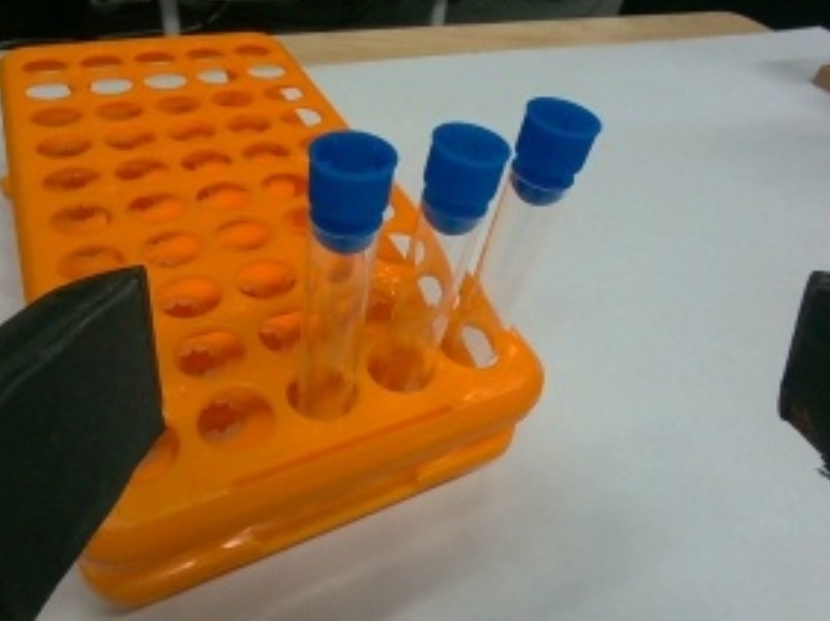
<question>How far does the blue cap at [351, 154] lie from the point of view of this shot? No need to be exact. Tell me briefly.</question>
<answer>The blue cap at [351, 154] sits about 119 mm away.</answer>
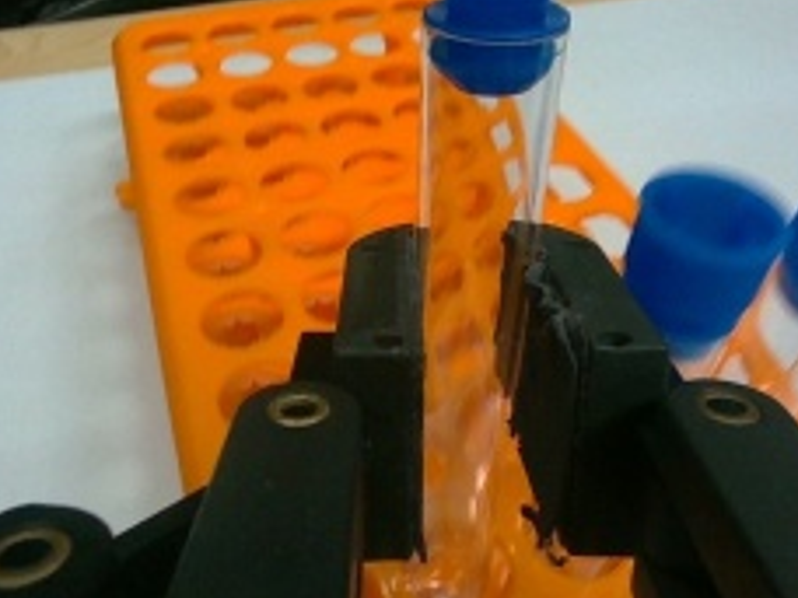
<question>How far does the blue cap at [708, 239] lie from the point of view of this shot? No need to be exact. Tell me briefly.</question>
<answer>The blue cap at [708, 239] sits about 83 mm away.</answer>
